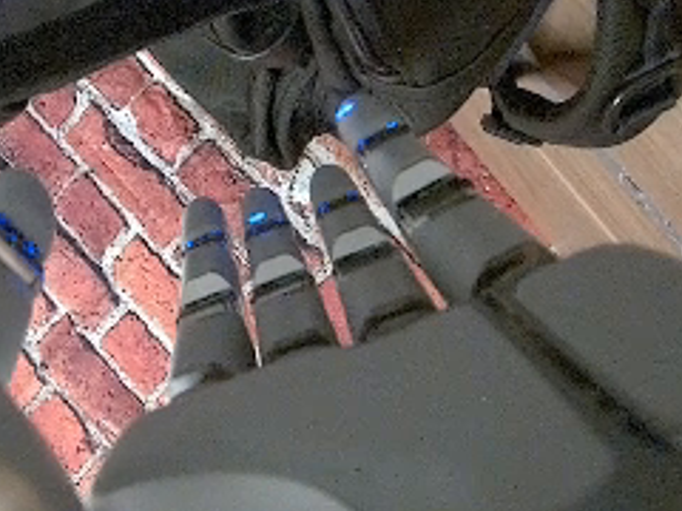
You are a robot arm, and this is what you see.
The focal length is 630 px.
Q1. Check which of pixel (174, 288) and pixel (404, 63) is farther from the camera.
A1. Pixel (174, 288) is the more distant one.

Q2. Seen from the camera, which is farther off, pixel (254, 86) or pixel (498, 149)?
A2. Pixel (498, 149) is more distant.

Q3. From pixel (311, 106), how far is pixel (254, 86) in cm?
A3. My estimate is 3.0 centimetres.

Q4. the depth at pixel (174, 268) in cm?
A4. Close to 72.5 centimetres.

